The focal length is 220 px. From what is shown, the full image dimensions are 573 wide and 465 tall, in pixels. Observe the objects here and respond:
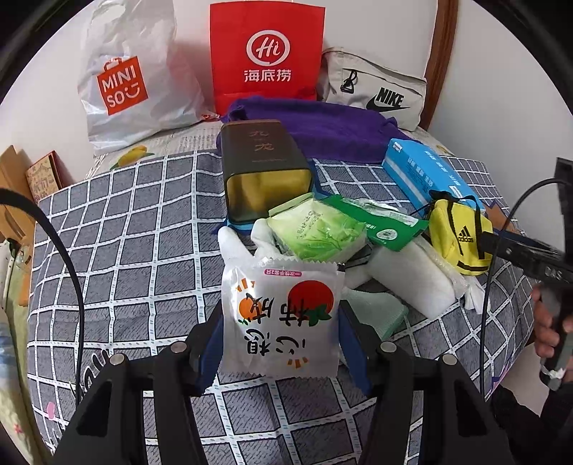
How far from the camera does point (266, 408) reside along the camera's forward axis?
117mm

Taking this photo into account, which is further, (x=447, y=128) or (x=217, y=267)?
(x=447, y=128)

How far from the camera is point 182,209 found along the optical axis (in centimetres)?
21.5

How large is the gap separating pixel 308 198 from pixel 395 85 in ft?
1.623

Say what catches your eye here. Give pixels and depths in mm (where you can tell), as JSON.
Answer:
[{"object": "white snack packet", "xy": [279, 318], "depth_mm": 104}, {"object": "checked bedspread", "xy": [125, 229], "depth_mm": 199}, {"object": "grey Nike pouch", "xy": [375, 89], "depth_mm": 387}, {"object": "white Miniso bag", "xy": [132, 75]}, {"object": "purple towel", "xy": [314, 125], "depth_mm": 378}, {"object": "green wipes pack", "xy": [379, 224], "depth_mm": 178}]

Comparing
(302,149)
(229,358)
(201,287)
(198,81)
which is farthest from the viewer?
(198,81)

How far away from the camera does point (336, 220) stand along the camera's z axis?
0.550ft

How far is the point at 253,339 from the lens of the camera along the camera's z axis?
10.5 cm

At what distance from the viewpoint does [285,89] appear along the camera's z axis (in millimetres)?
379

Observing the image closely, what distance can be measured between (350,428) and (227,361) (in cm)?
9.7

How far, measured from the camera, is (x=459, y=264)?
150 mm

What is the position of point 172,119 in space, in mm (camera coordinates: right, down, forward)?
(-205, -240, 319)

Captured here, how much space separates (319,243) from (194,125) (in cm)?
38.5

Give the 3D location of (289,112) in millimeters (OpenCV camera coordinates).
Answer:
(14, -287, 402)

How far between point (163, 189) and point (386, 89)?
0.532m

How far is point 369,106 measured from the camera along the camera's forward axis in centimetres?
41.5

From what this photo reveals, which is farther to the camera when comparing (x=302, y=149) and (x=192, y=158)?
(x=302, y=149)

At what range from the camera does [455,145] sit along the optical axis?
537mm
